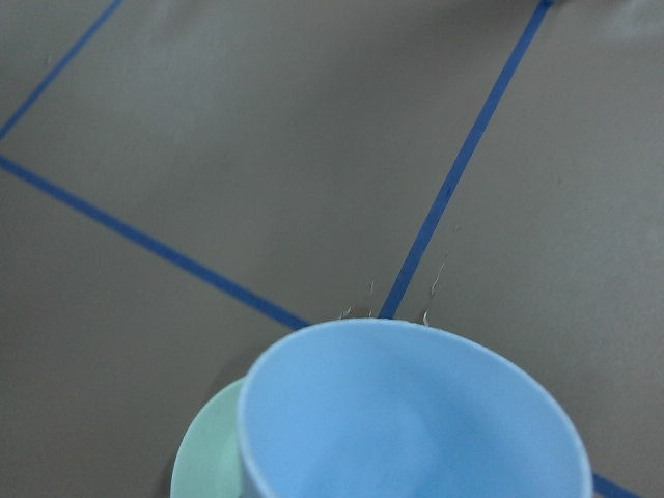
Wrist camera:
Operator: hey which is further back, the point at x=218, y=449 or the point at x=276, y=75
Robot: The point at x=276, y=75
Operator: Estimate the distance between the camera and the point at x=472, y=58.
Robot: 42 cm
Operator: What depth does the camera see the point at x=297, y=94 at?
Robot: 43 cm
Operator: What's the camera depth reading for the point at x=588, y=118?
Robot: 38 cm
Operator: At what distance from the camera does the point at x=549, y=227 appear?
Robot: 35 cm
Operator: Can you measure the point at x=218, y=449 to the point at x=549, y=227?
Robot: 28 cm
